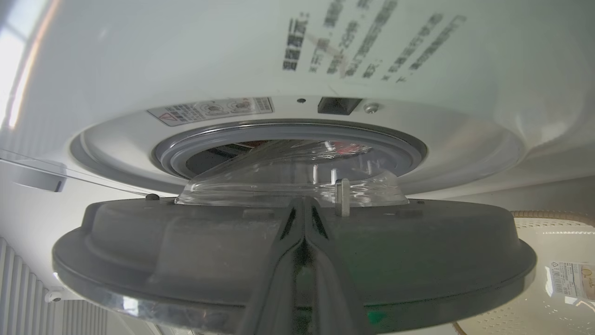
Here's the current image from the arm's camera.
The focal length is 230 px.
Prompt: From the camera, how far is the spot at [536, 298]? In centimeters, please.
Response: 37.0 cm

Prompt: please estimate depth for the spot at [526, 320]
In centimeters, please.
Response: 35.7 cm

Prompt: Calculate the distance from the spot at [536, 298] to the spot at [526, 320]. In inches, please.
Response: 1.7 in

